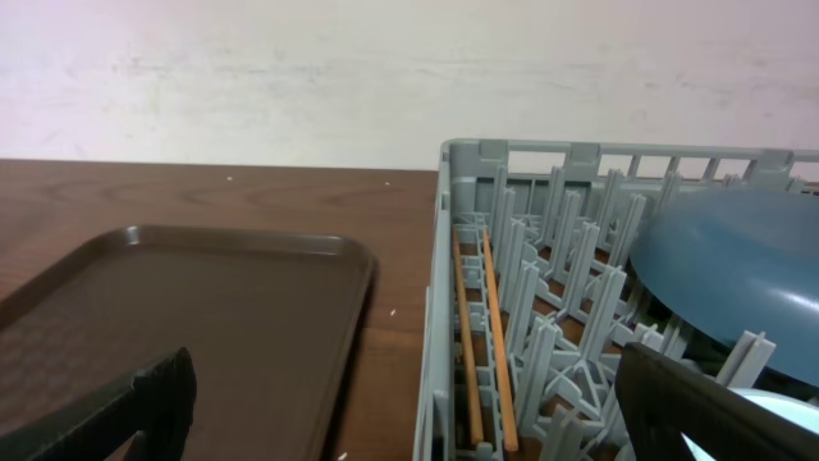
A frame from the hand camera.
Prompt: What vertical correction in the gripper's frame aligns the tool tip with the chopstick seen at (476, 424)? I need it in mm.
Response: 134 down

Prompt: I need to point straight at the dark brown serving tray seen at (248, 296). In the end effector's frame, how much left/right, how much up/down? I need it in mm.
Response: 142 to the left / 139 down

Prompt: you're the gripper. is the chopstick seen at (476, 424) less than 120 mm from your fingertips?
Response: No.

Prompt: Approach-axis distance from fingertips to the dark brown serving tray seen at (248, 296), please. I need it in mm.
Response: 240

